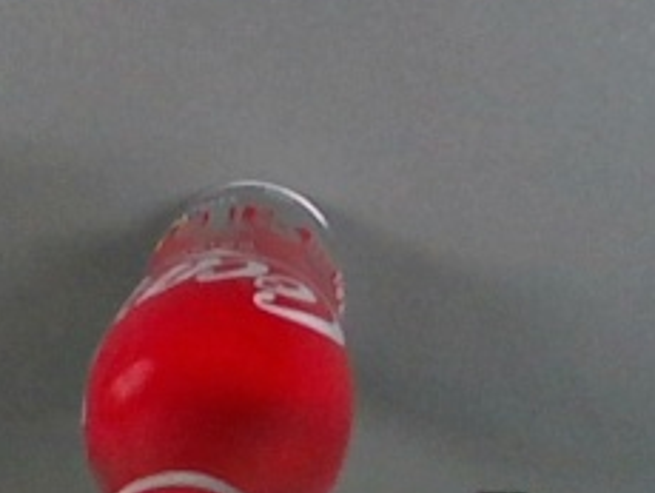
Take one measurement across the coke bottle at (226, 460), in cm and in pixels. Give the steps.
Real size ≈ 4.4 cm
Edges: (86, 448), (338, 471)
Size in pixels = √((338 - 86)² + (471 - 448)²) = 253 px
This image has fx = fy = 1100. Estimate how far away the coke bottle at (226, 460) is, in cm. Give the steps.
Distance from the camera = focal length · real size / size in pixels = 1100 · 4.4 / 253 = 19.1 cm
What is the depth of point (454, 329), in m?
0.314
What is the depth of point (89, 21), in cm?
30.8
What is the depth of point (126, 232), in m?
0.315
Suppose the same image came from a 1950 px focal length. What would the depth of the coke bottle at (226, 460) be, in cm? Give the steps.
Distance from the camera = focal length · real size / size in pixels = 1950 · 4.4 / 253 = 33.9 cm
